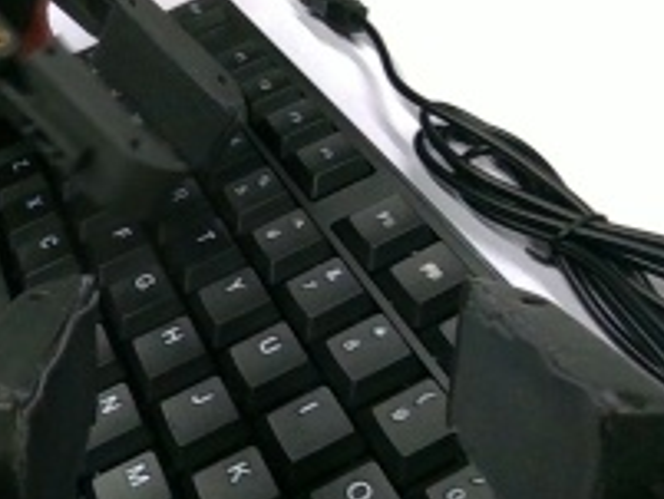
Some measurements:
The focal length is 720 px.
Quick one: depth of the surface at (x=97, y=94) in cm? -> 14.9cm
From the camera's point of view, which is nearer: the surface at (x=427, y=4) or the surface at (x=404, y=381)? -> the surface at (x=404, y=381)
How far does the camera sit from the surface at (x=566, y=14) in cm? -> 26.6cm
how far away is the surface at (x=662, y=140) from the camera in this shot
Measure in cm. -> 22.2cm
